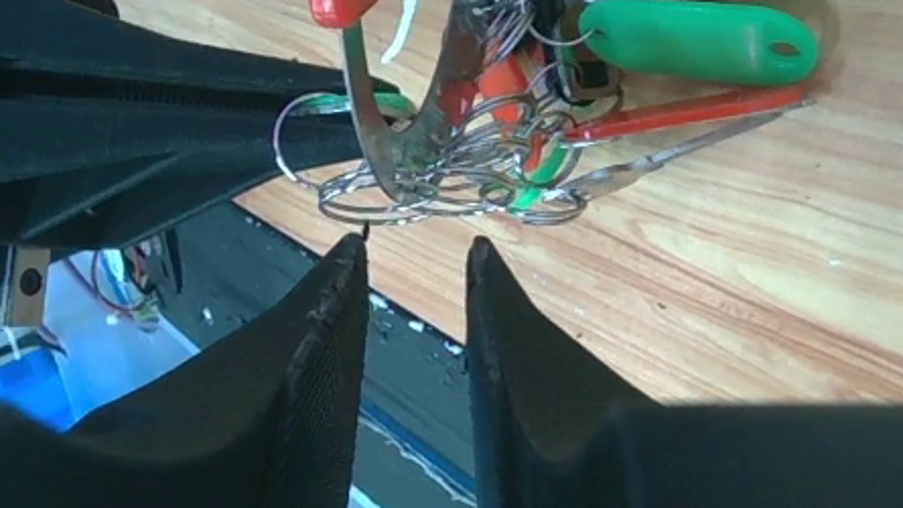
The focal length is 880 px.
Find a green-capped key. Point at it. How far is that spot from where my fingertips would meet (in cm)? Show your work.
Where the fingertips would meet: pixel (415, 254), depth ≈ 14.9 cm
Green-capped key: pixel (701, 41), depth ≈ 17.5 cm
Forward = object depth − fingertip depth = 17.5 − 14.9 = 2.6 cm
Right of the fingertips ≈ 5.6 cm
Down from the fingertips ≈ -3.9 cm
Straight-line distance = √(forward² + right² + down²) = √(2.6² + 5.6² + (-3.9)²) = 7.3 cm
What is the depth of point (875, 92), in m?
0.17
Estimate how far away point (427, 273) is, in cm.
30.7
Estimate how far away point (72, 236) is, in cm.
19.1
